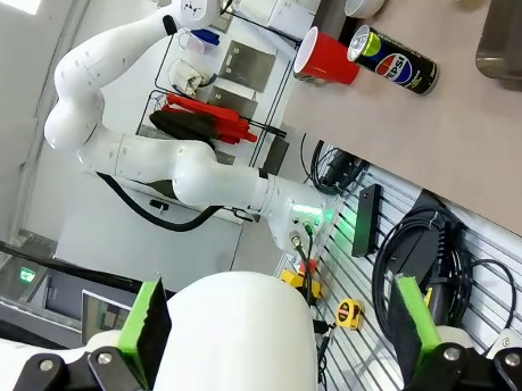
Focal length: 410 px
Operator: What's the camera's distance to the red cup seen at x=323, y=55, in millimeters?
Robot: 754 mm
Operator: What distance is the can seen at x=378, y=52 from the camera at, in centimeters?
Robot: 47.7 cm
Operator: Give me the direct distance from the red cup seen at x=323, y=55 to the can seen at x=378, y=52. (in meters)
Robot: 0.287 m
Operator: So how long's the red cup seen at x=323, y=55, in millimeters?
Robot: 126 mm
